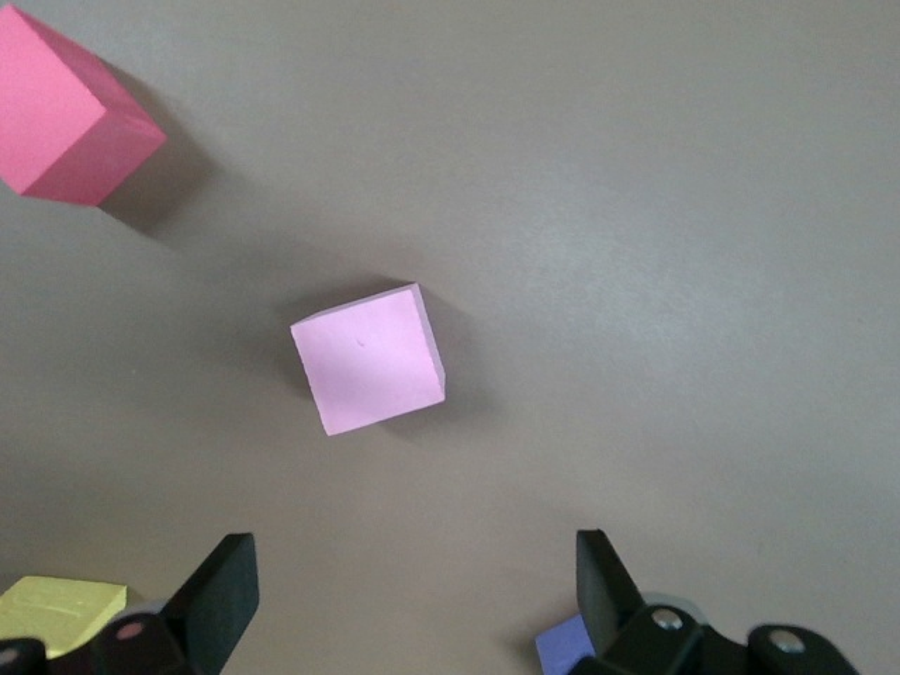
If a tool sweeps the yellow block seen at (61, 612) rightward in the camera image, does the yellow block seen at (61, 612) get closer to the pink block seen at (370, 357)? Yes.
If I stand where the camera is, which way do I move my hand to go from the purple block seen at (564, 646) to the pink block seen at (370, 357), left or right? Left.
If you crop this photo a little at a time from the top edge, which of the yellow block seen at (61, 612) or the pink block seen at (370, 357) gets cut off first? The pink block.
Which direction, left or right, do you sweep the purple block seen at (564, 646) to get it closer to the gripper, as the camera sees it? Left.
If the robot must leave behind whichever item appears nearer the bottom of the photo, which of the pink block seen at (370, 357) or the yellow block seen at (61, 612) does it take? The pink block.
